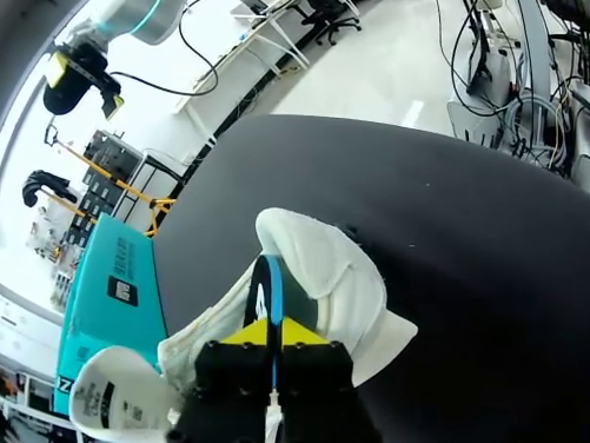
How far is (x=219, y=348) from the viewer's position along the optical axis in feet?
0.247

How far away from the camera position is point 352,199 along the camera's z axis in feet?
0.776

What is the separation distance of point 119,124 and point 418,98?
2863 millimetres

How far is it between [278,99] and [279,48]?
1079 mm

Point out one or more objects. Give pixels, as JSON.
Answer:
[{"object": "thin insole", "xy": [269, 288]}]

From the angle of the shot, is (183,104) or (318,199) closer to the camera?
(318,199)

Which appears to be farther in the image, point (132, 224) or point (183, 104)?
point (132, 224)

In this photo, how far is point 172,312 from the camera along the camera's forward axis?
0.343 metres

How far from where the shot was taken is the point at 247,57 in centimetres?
265.2

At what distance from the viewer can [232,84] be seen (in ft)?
8.969

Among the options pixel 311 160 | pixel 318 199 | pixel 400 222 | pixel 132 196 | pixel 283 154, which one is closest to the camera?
pixel 400 222

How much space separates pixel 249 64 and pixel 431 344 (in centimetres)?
340.5

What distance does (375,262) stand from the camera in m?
0.191

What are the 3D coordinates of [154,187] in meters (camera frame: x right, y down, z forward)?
(-1.710, -0.426, 2.682)

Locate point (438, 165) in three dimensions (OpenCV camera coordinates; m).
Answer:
(0.129, -0.050, 0.192)

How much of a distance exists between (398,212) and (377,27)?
2.961 meters

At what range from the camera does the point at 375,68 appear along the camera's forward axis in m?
1.657

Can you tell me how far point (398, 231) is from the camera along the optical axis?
7.49 inches
